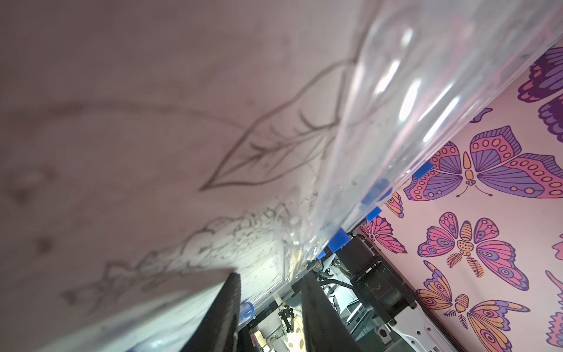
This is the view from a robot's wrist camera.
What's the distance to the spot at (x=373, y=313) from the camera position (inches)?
16.5 in, roughly.
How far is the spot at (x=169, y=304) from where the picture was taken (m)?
0.071 m, roughly.
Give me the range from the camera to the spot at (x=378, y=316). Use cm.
Roughly 37.4 cm.
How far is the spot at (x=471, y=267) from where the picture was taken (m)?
It's about 0.529 m away.
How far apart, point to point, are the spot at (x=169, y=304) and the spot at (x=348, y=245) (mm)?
The distance is about 418 mm.
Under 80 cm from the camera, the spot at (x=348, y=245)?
Yes.
